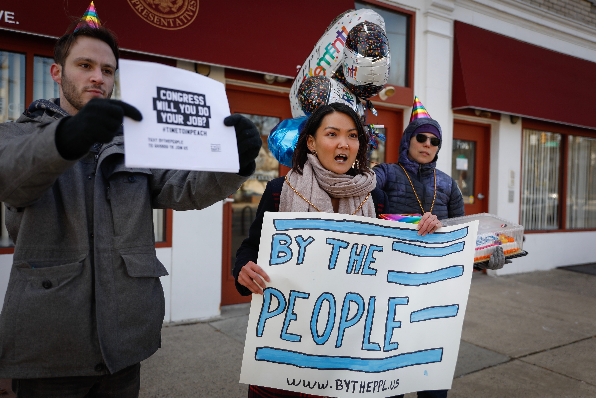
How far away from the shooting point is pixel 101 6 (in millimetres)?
3523

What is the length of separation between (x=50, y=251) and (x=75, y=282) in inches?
5.1

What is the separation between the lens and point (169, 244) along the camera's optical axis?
13.9ft

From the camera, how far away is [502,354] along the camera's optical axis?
3.87 m

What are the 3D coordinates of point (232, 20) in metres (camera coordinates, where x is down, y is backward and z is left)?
(-1.80, -4.18, 0.66)

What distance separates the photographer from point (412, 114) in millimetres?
3039

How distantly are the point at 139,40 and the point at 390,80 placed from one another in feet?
11.6

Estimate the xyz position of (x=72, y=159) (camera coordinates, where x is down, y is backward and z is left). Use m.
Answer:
(-0.11, -1.13, 0.61)

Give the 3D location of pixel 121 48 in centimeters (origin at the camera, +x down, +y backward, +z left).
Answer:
(-129, -355, 152)

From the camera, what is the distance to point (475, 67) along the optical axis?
6.17 m

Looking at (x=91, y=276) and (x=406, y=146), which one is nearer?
(x=91, y=276)

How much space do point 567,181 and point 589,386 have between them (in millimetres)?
5944

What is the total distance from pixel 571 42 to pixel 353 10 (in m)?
6.91

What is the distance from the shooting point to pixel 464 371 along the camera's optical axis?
3.52 meters

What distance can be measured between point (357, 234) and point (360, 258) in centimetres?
10

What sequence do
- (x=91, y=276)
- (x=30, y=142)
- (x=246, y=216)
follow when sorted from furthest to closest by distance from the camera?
1. (x=246, y=216)
2. (x=91, y=276)
3. (x=30, y=142)

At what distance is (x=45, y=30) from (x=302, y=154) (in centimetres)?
273

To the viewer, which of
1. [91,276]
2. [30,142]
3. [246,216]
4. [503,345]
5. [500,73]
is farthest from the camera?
[500,73]

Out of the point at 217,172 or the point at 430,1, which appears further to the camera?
the point at 430,1

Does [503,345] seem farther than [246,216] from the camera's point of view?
No

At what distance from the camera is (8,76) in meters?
3.58

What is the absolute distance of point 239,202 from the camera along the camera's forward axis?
4.93m

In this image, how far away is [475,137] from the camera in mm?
6973
